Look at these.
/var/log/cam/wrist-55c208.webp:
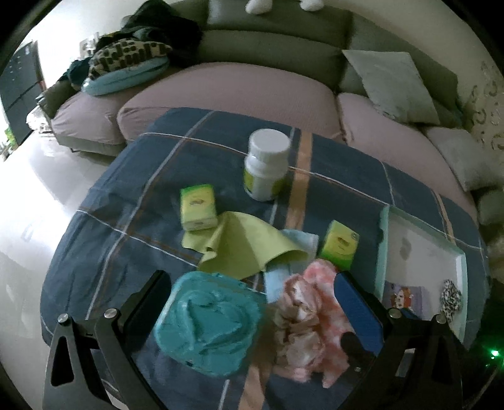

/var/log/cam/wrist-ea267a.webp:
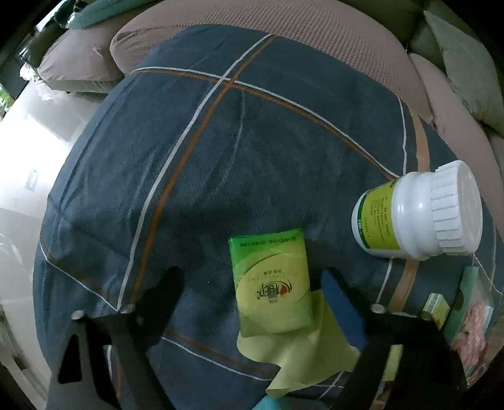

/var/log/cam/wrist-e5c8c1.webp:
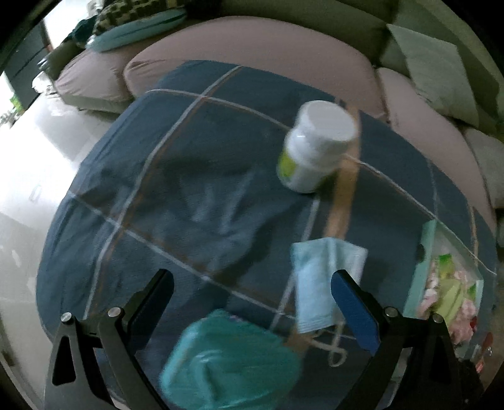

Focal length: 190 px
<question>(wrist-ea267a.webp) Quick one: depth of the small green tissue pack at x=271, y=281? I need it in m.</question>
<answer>0.105</answer>
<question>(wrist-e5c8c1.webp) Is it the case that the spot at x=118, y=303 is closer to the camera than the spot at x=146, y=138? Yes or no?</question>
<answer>Yes.</answer>
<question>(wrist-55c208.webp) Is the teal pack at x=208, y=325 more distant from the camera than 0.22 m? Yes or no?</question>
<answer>No.</answer>
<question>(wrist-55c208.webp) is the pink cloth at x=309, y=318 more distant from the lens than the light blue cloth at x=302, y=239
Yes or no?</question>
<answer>No.</answer>
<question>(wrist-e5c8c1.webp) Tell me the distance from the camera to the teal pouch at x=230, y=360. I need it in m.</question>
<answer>0.088</answer>
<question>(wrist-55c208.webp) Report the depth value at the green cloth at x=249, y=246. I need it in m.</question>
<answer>0.240</answer>
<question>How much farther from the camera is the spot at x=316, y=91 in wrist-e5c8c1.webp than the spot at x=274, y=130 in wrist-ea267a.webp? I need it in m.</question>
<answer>0.145</answer>
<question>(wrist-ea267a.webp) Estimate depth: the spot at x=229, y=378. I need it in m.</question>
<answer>0.108</answer>
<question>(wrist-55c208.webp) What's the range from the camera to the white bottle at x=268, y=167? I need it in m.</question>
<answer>0.228</answer>
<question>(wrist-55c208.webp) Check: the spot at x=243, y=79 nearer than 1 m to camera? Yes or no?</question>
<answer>Yes.</answer>
